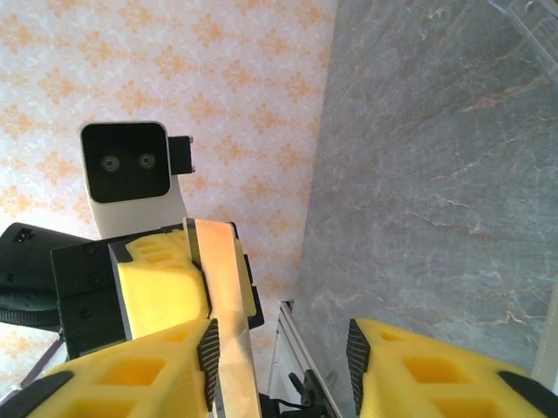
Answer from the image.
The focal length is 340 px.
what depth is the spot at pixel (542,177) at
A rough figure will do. About 0.22m
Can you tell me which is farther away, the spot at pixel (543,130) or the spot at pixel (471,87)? The spot at pixel (471,87)
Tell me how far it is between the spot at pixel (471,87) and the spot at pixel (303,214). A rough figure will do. About 0.47m
